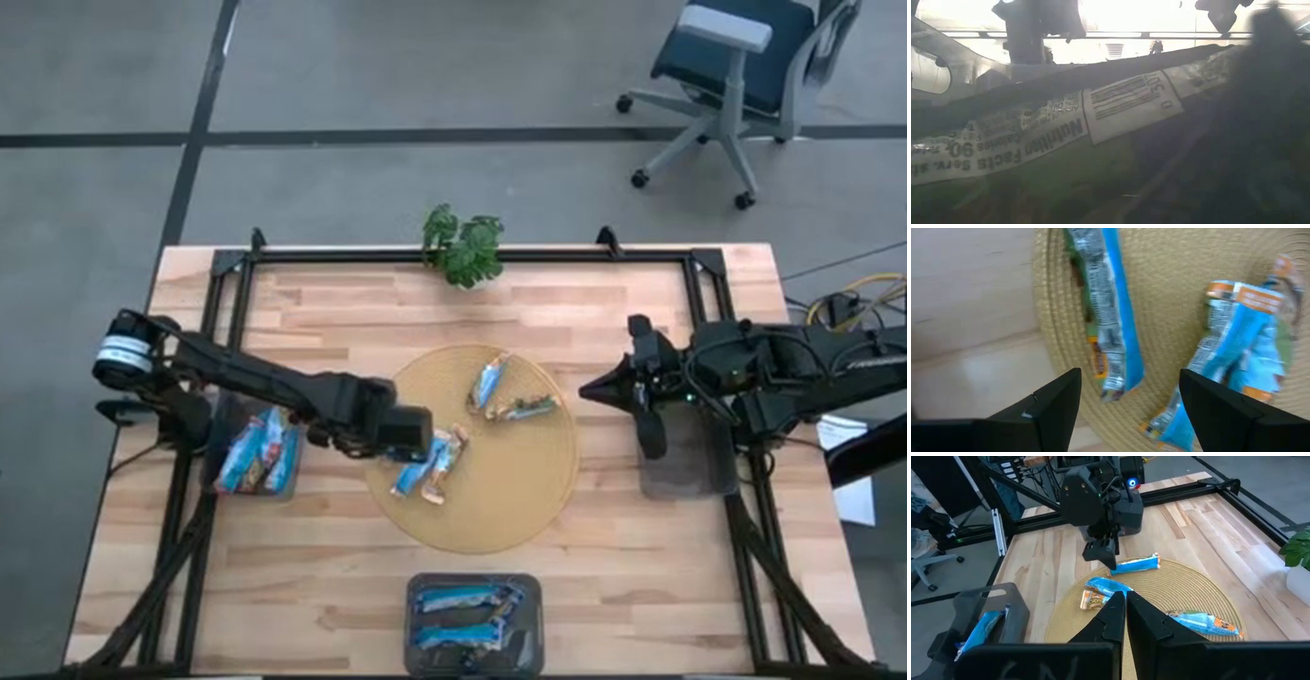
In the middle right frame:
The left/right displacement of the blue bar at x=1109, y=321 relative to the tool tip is 1 centimetre to the left.
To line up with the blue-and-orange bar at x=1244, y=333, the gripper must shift right.
